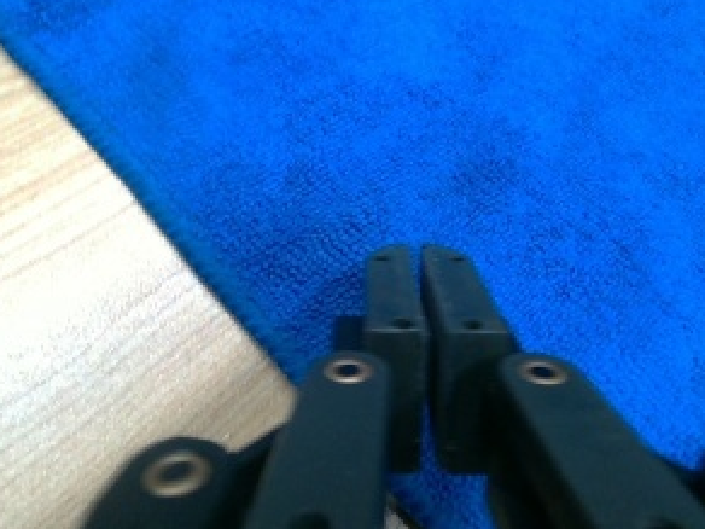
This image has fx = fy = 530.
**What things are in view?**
Blue cloth, wood-grain surface, black gripper

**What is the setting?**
A light wood-grain surface

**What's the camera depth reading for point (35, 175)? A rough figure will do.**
124 millimeters

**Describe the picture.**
A black gripper with its jaws together is over a bright blue cloth lying on a light wood-grain surface.

